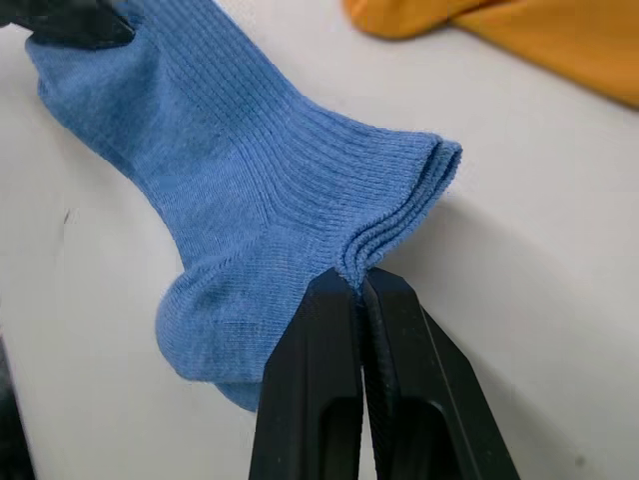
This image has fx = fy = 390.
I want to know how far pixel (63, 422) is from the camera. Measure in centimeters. Pixel (63, 422) appears at a camera distance of 15 centimeters.
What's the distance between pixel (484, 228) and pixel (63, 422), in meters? The distance separating pixel (484, 228) and pixel (63, 422) is roughly 0.17 meters.
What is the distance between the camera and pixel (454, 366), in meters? In this image, the depth of pixel (454, 366) is roughly 0.06 meters.
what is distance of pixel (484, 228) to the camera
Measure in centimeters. The distance from the camera to pixel (484, 228) is 12 centimeters.
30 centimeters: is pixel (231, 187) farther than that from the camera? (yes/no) No
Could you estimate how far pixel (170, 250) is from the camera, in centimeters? From where the picture was taken, pixel (170, 250) is about 17 centimeters away.
